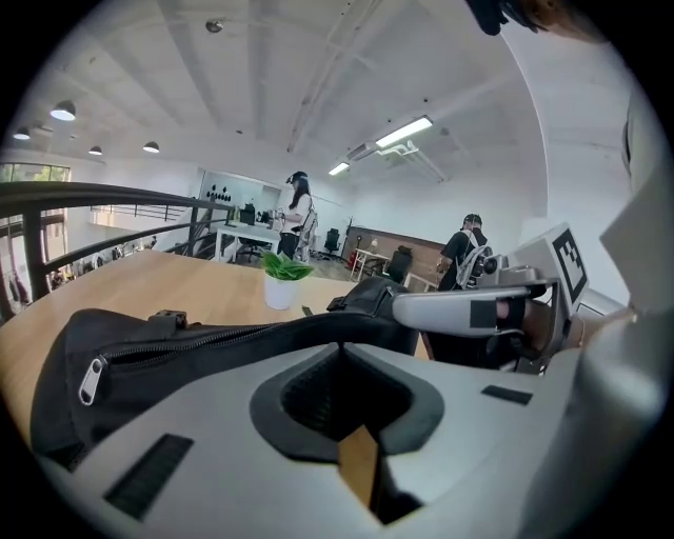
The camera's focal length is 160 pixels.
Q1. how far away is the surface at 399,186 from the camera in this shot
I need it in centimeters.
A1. around 386.0 centimeters

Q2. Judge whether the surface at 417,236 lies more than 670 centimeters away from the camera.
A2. no

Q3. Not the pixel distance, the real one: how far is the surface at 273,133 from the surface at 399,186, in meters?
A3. around 4.092 meters

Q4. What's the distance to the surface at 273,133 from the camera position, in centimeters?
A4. around 378.2 centimeters

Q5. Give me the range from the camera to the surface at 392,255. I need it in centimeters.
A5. around 389.5 centimeters

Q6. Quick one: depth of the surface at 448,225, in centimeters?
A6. around 268.8 centimeters

